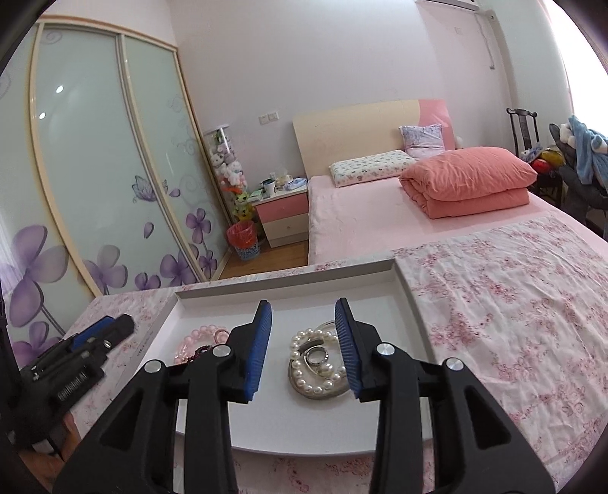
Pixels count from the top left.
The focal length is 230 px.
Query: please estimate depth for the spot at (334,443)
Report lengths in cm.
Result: 13.1 centimetres
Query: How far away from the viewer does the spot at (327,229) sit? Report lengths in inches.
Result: 45.1 inches
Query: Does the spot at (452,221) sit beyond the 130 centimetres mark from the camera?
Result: No
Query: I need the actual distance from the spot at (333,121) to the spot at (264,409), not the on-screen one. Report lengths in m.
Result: 2.055 metres
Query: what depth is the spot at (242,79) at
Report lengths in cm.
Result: 168.0 centimetres
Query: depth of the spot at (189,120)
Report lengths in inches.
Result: 69.6 inches
